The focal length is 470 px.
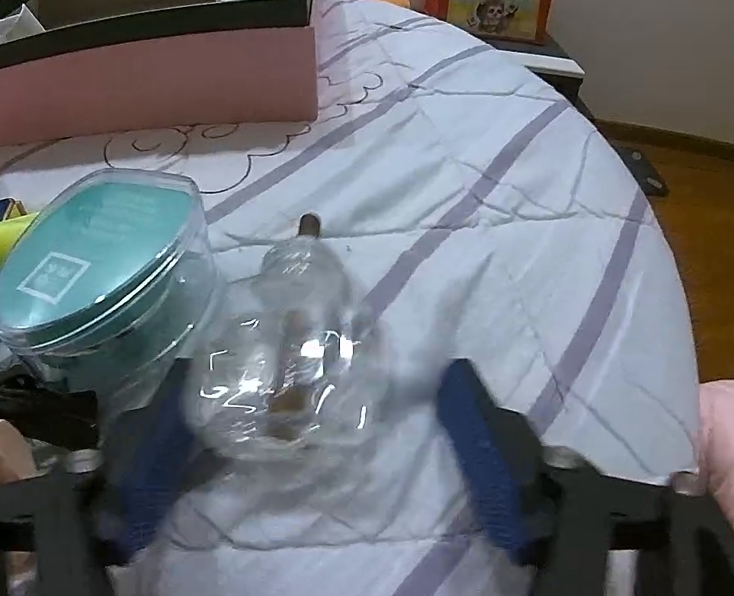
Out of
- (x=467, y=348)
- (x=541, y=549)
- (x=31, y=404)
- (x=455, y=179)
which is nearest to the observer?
(x=541, y=549)

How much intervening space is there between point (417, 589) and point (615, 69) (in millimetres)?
1725

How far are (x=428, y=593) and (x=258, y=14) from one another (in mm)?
202

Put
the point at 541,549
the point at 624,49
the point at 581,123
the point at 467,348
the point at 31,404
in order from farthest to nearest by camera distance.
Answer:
the point at 624,49 → the point at 581,123 → the point at 467,348 → the point at 31,404 → the point at 541,549

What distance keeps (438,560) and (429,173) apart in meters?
0.133

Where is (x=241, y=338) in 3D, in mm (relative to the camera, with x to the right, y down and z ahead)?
(-29, 10, 107)

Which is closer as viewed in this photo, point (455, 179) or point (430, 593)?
point (430, 593)

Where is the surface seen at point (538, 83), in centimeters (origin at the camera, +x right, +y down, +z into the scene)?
(10.2, -12.0, 23.9)

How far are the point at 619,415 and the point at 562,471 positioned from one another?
0.049 meters

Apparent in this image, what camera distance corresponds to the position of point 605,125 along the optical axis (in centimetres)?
148.5

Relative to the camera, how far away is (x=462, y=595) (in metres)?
0.085

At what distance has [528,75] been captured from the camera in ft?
0.801

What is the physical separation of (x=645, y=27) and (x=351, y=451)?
172.6 cm

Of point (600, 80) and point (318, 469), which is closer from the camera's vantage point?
point (318, 469)

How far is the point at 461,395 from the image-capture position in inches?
4.04

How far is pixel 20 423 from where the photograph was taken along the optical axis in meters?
0.090

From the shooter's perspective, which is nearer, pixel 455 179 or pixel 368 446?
pixel 368 446

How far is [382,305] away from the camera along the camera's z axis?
0.438 feet

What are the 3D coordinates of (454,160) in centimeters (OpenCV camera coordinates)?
(3.6, -5.4, 18.0)

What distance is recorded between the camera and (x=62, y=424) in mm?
94

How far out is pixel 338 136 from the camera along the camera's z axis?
0.190 metres

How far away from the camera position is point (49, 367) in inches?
3.73

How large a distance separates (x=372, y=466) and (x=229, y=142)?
0.147 metres
